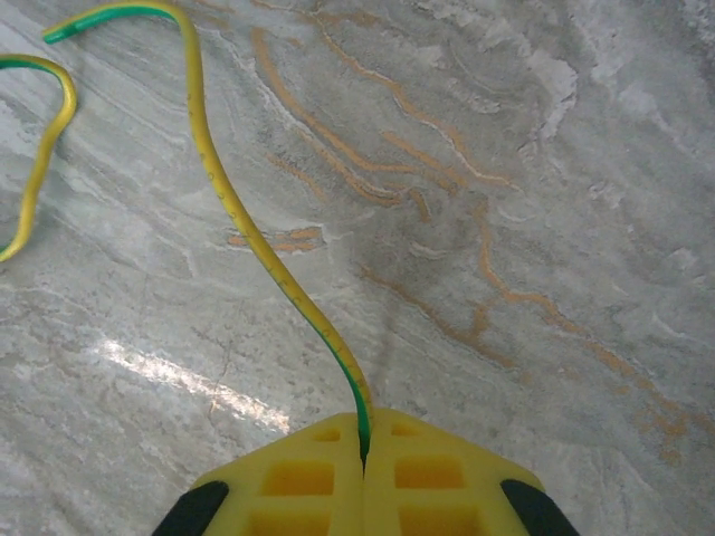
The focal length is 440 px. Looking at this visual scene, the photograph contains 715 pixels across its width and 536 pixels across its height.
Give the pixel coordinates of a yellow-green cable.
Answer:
(229, 201)

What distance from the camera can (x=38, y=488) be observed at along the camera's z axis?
0.389 ft

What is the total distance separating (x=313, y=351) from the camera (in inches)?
4.25

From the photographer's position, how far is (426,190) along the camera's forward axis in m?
0.102

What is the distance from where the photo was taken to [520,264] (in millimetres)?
101

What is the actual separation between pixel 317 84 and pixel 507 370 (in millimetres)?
81

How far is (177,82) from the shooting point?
4.16 inches

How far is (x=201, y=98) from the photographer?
105 mm

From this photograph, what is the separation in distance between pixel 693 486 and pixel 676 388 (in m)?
0.024

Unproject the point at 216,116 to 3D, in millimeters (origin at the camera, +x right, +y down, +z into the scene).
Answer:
(-35, -37, 105)

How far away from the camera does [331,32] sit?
0.101m

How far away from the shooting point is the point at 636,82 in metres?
0.096

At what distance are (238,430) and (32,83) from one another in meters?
0.102

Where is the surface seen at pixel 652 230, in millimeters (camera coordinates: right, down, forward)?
(67, -9, 98)

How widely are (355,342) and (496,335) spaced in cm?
3.4
